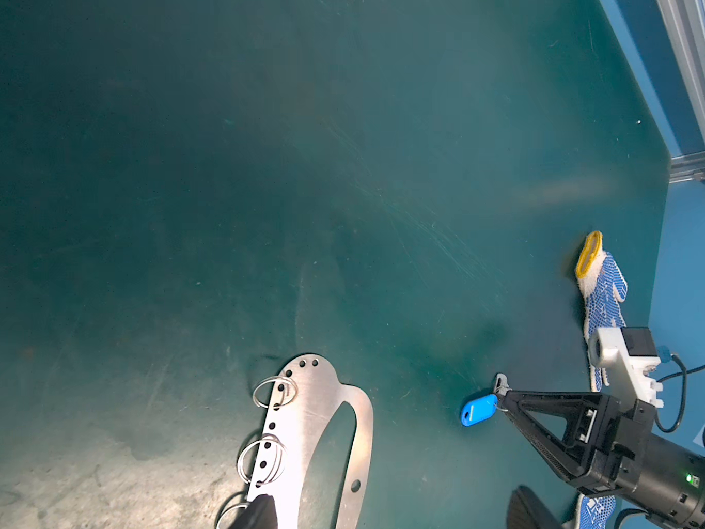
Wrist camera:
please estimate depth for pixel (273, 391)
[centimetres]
The camera is 19.5 cm from pixel (273, 391).
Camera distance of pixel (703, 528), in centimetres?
Somewhere near 19.1 cm.
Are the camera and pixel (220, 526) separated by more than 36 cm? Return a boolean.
False
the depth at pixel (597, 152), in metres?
It's roughly 0.433 m from the lens.
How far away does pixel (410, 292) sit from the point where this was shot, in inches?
Its depth is about 10.0 in.
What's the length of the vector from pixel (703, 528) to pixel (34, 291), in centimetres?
Looks like 39.3 cm.
